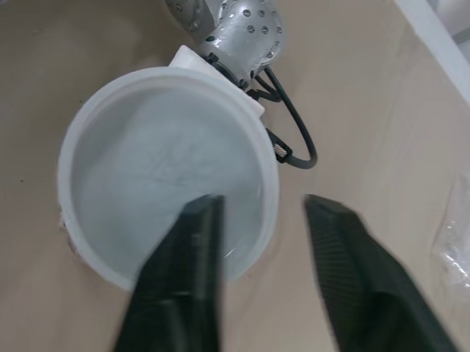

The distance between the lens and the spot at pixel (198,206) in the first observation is 7.9cm.
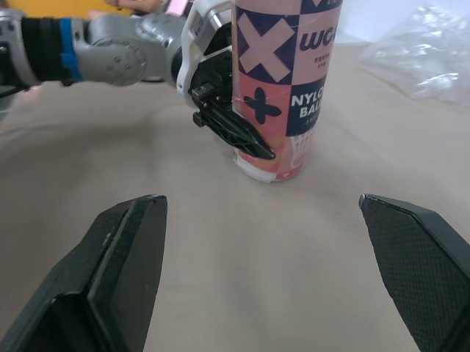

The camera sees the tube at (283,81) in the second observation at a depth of 18.9cm.
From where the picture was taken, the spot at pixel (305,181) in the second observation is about 25.7cm away.
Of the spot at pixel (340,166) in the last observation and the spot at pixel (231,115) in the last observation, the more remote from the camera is the spot at pixel (340,166) in the last observation.
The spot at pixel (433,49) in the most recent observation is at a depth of 45.3cm.
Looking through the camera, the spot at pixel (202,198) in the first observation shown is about 8.6cm away.
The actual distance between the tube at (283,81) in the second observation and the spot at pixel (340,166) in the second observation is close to 12.4cm.
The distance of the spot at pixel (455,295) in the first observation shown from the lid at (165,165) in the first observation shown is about 49.1cm.
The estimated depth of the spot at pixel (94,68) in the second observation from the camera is 27.0cm.
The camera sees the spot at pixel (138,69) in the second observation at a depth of 28.3cm.
